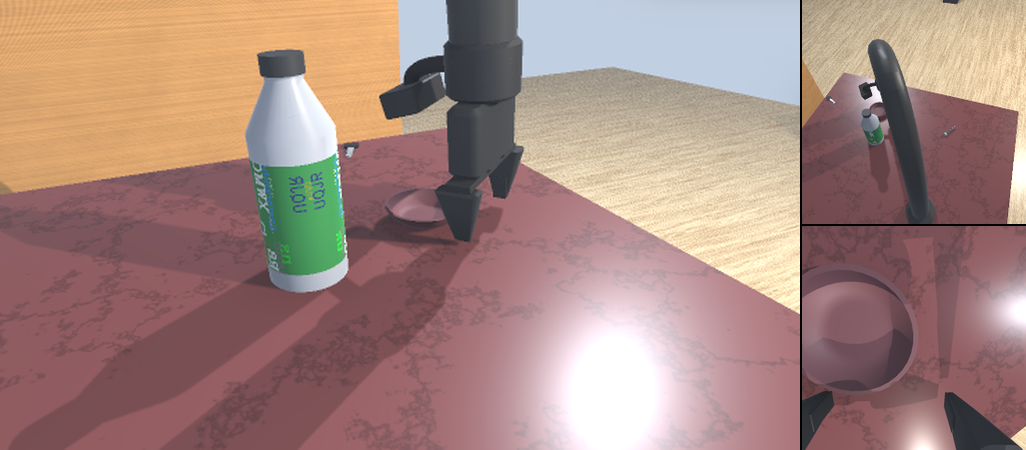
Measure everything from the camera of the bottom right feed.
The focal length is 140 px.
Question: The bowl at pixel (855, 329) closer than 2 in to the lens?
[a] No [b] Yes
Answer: a

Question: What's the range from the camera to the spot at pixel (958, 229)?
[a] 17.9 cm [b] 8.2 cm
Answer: b

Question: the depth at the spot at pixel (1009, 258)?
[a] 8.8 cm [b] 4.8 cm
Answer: a

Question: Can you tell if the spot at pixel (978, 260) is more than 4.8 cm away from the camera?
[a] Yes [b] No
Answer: a

